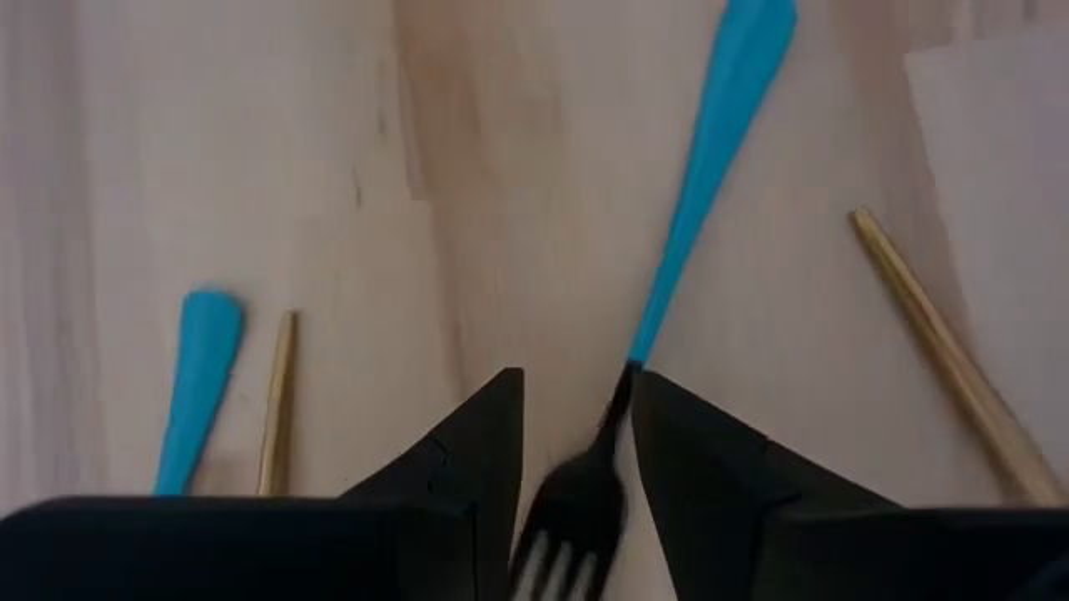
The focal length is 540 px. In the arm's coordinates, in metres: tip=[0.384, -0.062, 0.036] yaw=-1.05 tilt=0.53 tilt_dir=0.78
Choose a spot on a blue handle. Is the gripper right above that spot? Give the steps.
Blue handle: at (702, 151)
Going straight down, the gripper lands at: (597, 398)
Gap right in the image ≈ 0.030 m
Gap up in the image ≈ 0.069 m
Image right, in the arm's axes = (cos(yaw), sin(yaw)) = (cos(-1.05), sin(-1.05)) = (0.498, -0.867)
Image up, in the arm's axes = (-sin(yaw), cos(yaw)) = (0.867, 0.498)
Move = gap right · image right + gap up · image up = 0.030 · (0.498, -0.867) + 0.069 · (0.867, 0.498) = (0.075, 0.008) m
Goal = tip + move = (0.384, -0.062) + (0.075, 0.008) = (0.459, -0.054) m
Distance to move = √(0.075² + 0.008²) = 0.075 m
Lined up (within 0.02 m)? 0.075 ≥ 0.02, so no
